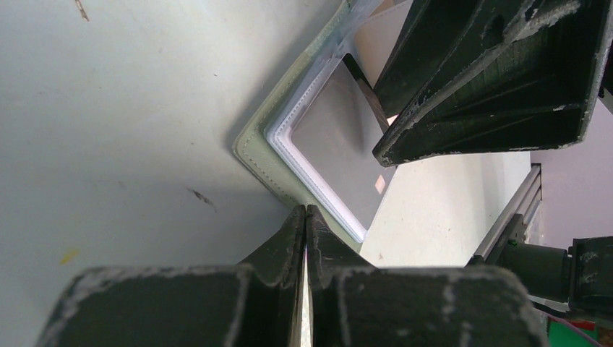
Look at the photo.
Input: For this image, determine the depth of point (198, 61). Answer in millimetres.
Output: About 117 mm
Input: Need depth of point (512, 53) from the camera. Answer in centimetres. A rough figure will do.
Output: About 11 cm
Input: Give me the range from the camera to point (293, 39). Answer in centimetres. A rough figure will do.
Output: About 15 cm
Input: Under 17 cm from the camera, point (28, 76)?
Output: Yes
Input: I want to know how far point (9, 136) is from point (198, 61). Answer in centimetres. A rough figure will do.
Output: About 6 cm
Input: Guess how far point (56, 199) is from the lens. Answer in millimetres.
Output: About 88 mm
